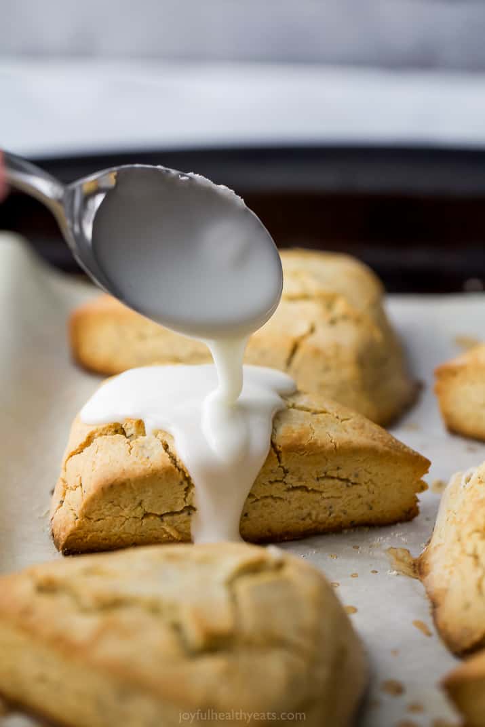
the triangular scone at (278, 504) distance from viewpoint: 31.0 cm.
